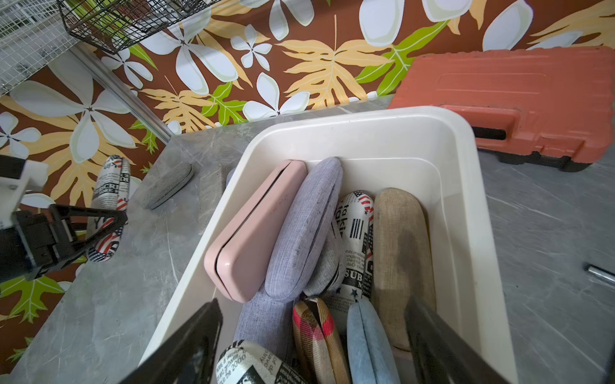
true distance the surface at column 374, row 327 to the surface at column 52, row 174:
81.0 cm.
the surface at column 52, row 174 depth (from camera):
54.8 cm.
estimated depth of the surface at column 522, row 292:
24.2 cm.
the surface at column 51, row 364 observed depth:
42.0 cm.
